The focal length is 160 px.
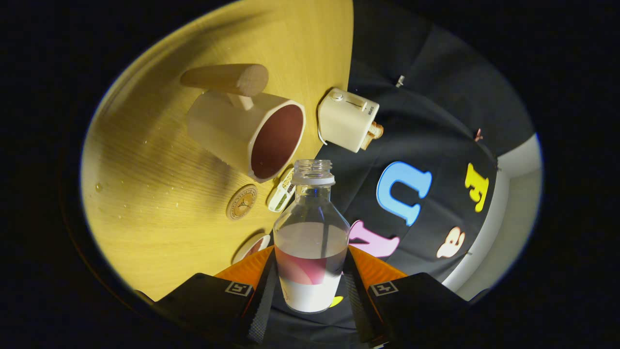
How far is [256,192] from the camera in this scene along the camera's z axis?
30.7 cm

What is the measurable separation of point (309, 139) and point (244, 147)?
435 mm

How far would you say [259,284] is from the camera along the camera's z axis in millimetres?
74

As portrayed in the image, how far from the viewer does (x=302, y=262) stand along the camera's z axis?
9.6 cm

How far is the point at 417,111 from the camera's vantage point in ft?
2.43

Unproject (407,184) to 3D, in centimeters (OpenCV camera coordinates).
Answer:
(45.6, 2.3, 68.9)

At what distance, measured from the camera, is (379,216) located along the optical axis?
2.208 ft

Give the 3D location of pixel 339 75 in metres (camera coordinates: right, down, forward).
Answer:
(0.083, -0.403, 0.413)

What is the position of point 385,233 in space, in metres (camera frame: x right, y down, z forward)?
(0.332, 0.283, 0.656)

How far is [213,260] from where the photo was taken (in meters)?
0.24

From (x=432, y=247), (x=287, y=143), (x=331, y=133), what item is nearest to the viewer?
(x=287, y=143)

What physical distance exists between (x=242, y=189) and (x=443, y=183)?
0.94 m

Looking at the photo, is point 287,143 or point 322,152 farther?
point 322,152

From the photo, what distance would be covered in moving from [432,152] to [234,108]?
95.8cm

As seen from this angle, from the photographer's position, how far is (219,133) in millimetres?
85

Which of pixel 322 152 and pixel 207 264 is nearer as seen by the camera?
pixel 207 264

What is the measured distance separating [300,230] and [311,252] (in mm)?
19

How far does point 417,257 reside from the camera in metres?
0.61

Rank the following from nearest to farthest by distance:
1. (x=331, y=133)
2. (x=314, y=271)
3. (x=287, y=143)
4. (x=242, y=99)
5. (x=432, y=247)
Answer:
(x=242, y=99), (x=314, y=271), (x=287, y=143), (x=331, y=133), (x=432, y=247)

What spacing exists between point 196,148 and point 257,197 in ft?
0.68

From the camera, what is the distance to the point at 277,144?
140 mm

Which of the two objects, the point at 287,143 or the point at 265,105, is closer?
the point at 265,105

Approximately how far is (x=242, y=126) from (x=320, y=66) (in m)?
0.34
